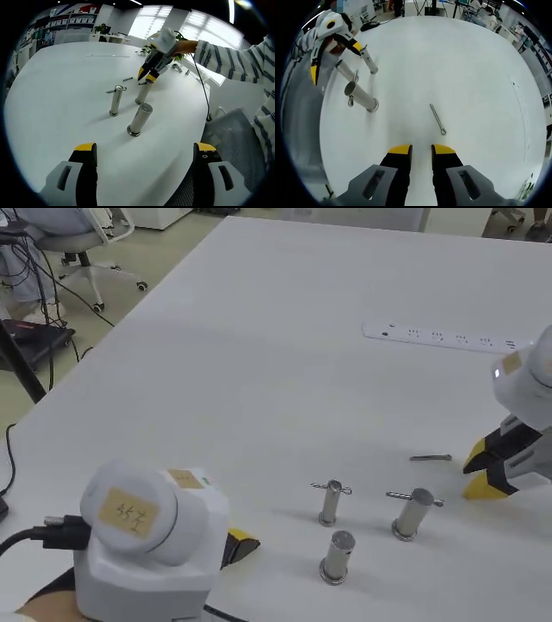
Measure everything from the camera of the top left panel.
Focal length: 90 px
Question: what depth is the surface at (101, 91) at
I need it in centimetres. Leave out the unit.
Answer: 21.1

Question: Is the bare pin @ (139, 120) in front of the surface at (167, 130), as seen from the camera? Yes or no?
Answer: yes

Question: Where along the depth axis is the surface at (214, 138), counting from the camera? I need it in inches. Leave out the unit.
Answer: 8.8

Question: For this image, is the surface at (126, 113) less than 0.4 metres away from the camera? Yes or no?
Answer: yes

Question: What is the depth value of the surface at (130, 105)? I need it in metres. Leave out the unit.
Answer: 0.216

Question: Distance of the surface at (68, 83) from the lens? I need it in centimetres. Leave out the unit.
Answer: 18.1

